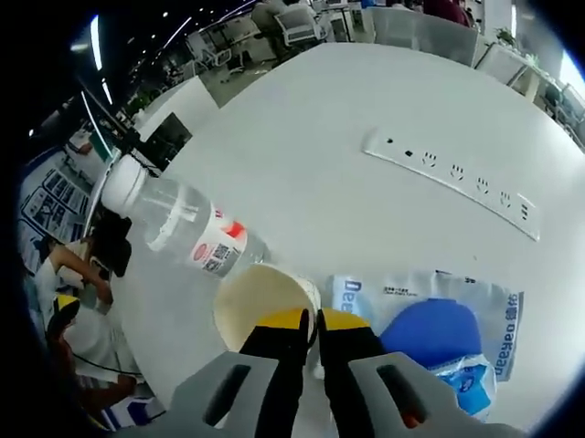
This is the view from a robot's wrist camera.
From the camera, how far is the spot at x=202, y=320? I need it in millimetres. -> approx. 211 mm
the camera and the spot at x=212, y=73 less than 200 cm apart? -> no
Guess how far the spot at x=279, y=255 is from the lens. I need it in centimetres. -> approx. 22.3 cm
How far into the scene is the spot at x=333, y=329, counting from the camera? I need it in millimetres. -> approx. 85 mm
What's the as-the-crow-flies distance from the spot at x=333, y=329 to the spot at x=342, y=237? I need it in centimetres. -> approx. 13.5 cm
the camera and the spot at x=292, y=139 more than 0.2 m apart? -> yes
